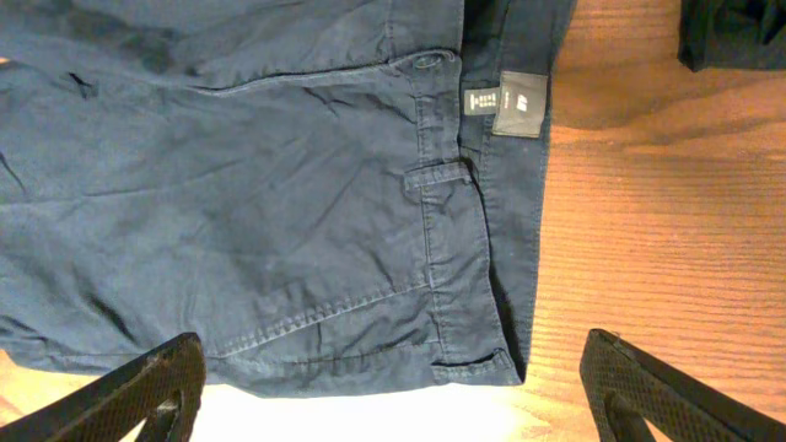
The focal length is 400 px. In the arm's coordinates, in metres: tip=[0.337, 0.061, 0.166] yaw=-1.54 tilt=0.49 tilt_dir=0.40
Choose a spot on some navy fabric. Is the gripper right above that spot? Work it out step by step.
Navy fabric: pixel (263, 200)
Where the gripper would land: (440, 279)
Error right in the image ~ -0.130 m
Error up in the image ~ 0.054 m
Image right, in the arm's axes = (cos(yaw), sin(yaw)) = (cos(-1.54), sin(-1.54)) = (0.031, -1.000)
Image up, in the arm's axes = (-sin(yaw), cos(yaw)) = (1.000, 0.031)
Move = error right * image right + error up * image up = -0.130 * (0.031, -1.000) + 0.054 * (1.000, 0.031) = (0.050, 0.132) m
New position = tip + move = (0.337, 0.061) + (0.050, 0.132) = (0.387, 0.193) m
Length of the move = sqrt(0.050**2 + 0.132**2) = 0.141 m
Lined up (within 0.02 m)? 0.141 >= 0.02, so no
